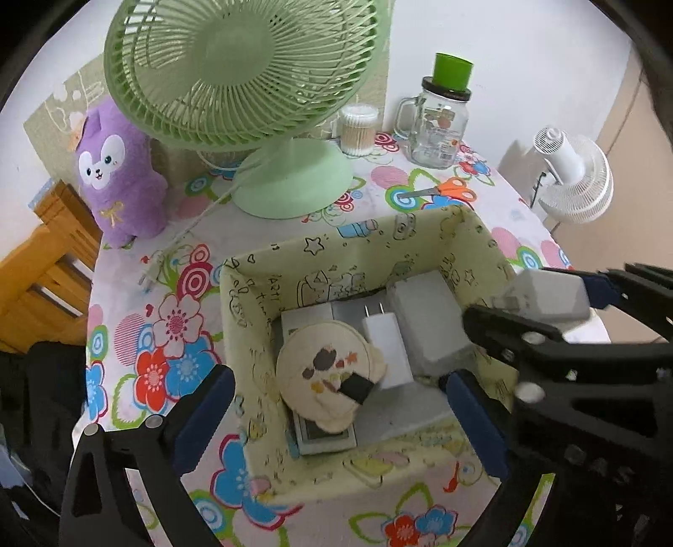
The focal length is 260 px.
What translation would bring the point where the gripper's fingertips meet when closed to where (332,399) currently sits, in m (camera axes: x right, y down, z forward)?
(-0.004, 0.037, 0.034)

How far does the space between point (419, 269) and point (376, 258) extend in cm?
5.3

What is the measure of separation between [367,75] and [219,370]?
9.25 inches

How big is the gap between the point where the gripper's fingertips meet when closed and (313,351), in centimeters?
5.4

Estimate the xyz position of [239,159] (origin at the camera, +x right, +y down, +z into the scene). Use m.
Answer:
(-0.164, -0.223, 0.364)

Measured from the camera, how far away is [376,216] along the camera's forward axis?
0.992ft

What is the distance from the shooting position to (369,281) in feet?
0.712

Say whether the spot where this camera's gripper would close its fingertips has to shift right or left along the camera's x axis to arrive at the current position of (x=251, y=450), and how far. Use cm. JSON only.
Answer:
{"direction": "left", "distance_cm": 4.4}

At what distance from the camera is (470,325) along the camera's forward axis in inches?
4.22

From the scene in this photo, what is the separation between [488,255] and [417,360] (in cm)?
9.8

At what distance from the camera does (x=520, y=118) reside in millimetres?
447

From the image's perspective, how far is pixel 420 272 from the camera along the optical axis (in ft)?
0.747

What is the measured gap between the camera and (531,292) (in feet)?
0.290

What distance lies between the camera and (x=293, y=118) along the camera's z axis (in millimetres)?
172

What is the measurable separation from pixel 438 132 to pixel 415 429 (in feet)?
1.193

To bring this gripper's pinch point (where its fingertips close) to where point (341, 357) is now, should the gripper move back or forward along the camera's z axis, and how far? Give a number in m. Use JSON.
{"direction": "forward", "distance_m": 0.043}

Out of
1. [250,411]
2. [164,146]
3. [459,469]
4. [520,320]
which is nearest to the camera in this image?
[520,320]

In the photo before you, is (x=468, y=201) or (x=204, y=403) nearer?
(x=204, y=403)

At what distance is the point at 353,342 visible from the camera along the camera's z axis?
176 mm

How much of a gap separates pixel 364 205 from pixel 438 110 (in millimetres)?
177

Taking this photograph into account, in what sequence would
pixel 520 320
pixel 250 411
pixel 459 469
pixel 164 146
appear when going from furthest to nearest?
pixel 164 146 > pixel 459 469 > pixel 250 411 > pixel 520 320

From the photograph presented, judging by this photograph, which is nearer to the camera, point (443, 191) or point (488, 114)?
point (443, 191)

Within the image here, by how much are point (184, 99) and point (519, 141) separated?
82.5cm

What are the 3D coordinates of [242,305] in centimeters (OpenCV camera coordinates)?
(-6.3, 0.7, 16.1)

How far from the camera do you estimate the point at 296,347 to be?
0.612 ft

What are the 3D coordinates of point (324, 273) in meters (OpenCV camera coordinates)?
(-0.011, -0.015, 0.186)

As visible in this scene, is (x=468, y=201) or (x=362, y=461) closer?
(x=362, y=461)
